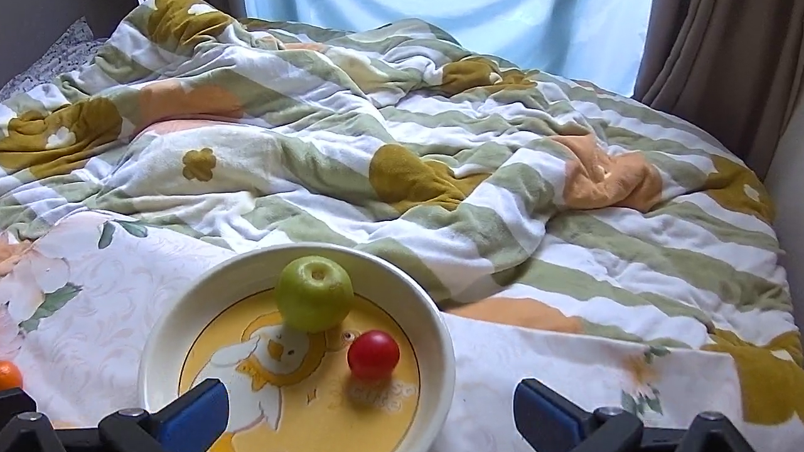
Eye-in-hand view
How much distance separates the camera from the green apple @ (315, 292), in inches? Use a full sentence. Relative to the camera, the green apple @ (315, 292) sits at a depth of 11.4 in.
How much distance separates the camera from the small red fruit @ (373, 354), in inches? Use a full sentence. Relative to the camera, the small red fruit @ (373, 354) sits at a depth of 11.1 in.
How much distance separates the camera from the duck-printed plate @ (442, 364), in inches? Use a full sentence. Relative to the camera, the duck-printed plate @ (442, 364) sits at a depth of 10.7 in.
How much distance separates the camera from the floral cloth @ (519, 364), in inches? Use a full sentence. Relative to the camera, the floral cloth @ (519, 364) sits at a depth of 12.3 in.
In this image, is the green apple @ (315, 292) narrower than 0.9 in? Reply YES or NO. NO
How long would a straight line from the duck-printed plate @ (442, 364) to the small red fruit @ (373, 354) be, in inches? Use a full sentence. In the real scene, the duck-printed plate @ (442, 364) and the small red fruit @ (373, 354) are separated by 1.7 in, point to point.
